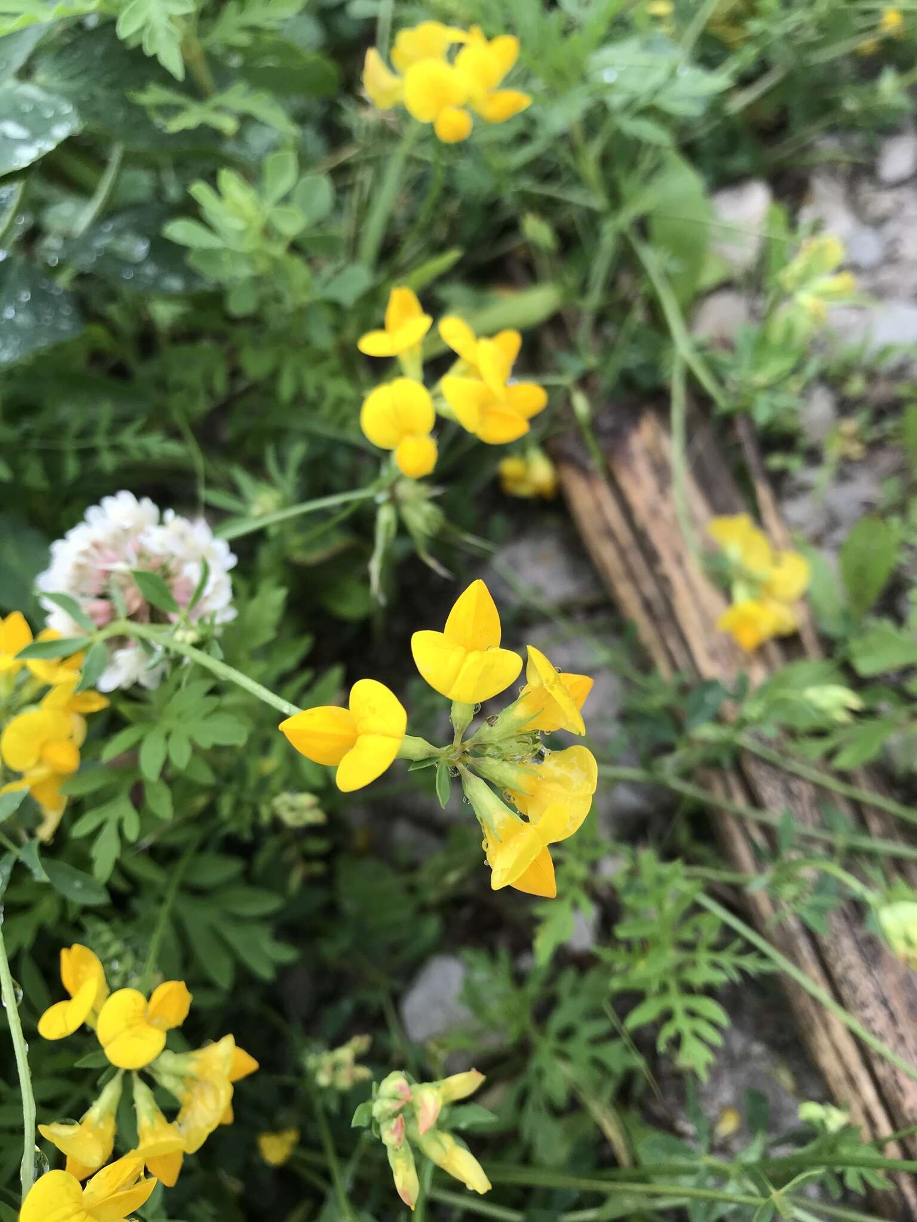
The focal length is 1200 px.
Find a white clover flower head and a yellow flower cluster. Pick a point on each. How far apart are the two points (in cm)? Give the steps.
White clover flower head: at (114, 564), depth ≈ 15.2 cm
Yellow flower cluster: at (486, 749), depth ≈ 12.4 cm
Difference across the image ≈ 5.0 cm
Depth difference = 15.2 - 12.4 = 2.8 cm
Distance = √(difference across the image² + depth difference²) = √(5.0² + 2.8²) = 5.7 cm
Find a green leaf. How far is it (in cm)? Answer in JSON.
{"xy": [680, 225], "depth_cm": 20.6}
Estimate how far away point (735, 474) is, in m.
0.211
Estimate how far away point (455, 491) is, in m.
0.208
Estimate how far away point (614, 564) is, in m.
0.201
